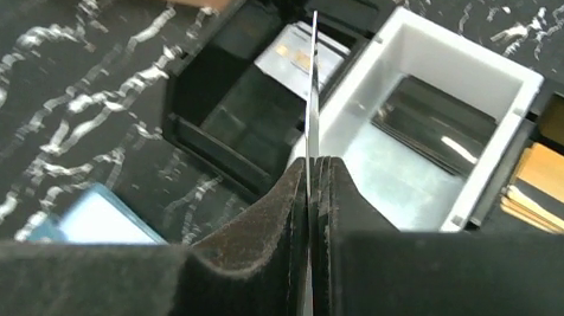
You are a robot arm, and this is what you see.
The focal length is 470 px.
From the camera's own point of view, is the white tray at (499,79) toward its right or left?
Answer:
Right.
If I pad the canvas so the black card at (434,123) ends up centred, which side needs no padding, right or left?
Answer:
Left.
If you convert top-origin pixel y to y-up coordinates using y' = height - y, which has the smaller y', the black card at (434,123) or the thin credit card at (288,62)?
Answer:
The black card.
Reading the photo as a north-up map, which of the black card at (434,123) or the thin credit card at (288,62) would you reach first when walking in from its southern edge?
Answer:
The black card.
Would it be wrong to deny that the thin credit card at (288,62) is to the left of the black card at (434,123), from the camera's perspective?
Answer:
Yes.
